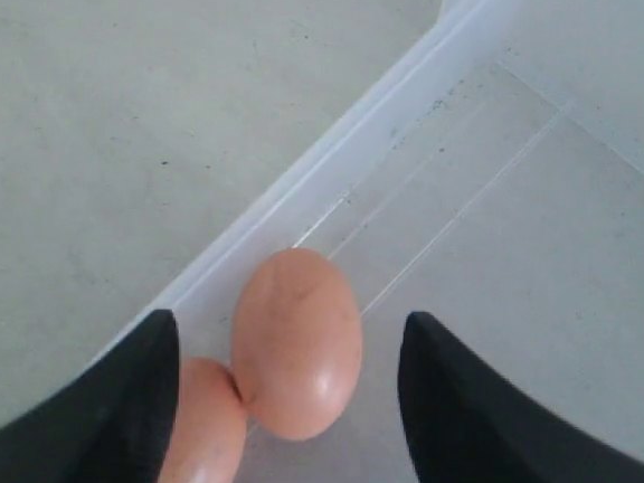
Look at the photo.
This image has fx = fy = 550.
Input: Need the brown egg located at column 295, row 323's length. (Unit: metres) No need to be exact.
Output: 0.06 m
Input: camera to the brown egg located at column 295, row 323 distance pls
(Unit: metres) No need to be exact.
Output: 0.16 m
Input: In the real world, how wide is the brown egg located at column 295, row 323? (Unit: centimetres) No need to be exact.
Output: 4 cm
